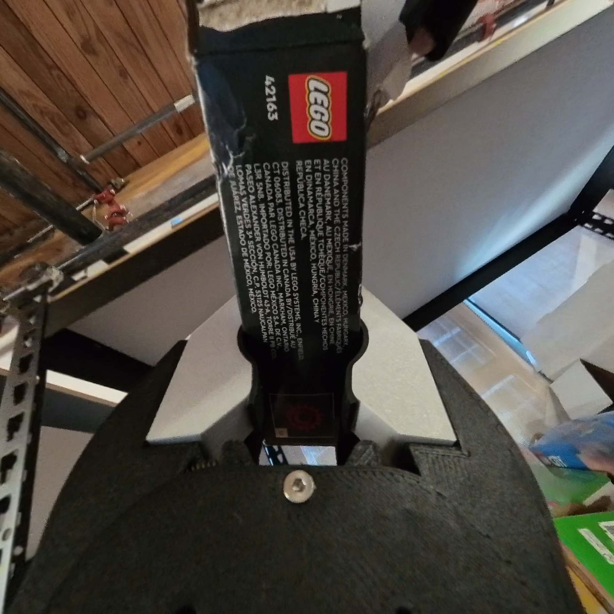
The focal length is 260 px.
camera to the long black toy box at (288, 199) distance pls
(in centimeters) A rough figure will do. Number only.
7
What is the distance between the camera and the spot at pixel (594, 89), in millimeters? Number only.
475
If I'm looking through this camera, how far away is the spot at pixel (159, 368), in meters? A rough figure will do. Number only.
0.08
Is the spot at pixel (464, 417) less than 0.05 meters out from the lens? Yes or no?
no
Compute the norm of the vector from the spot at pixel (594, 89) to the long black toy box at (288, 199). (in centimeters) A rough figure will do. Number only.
77
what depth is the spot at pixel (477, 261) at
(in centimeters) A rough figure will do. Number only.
77
